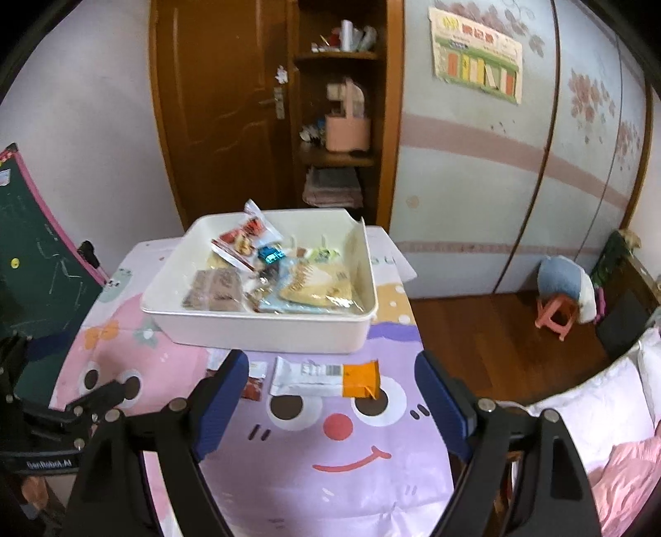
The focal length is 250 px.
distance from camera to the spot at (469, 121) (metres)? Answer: 0.664 m.
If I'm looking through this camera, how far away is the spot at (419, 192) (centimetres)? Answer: 87.8 cm.
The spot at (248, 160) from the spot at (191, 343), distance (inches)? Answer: 52.7 in.
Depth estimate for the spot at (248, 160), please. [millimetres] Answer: 1324 mm.
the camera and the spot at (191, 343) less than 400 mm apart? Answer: Yes.
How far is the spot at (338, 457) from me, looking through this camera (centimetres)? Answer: 22.3 cm.
